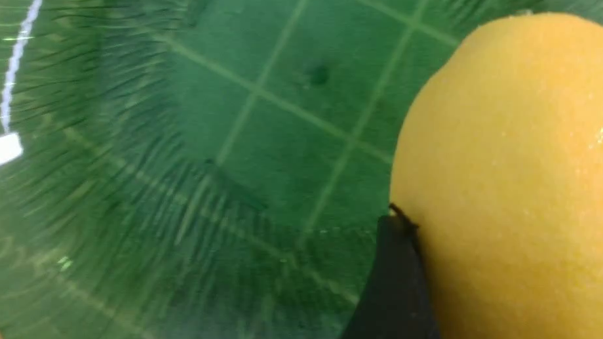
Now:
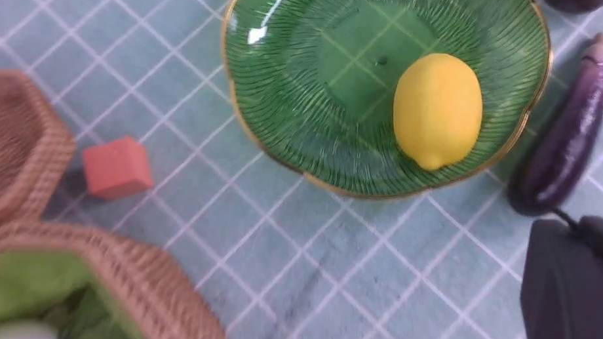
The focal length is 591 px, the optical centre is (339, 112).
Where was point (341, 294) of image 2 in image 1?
out of view
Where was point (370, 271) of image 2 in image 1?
out of view
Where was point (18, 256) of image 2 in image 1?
out of view
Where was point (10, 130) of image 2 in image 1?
out of view
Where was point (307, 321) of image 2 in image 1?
out of view
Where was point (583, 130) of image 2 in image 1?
out of view
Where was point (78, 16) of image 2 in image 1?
out of view
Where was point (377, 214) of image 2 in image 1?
out of view
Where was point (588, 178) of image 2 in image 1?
out of view
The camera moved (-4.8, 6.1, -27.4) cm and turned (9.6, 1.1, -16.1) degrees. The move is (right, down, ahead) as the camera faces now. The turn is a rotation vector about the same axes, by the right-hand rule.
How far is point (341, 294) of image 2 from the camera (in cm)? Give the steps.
Same point in image 1: out of view, so can't triangulate
Depth ≈ 43.5 cm
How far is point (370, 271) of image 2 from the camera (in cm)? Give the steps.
Same point in image 1: out of view, so can't triangulate
Depth ≈ 44.0 cm
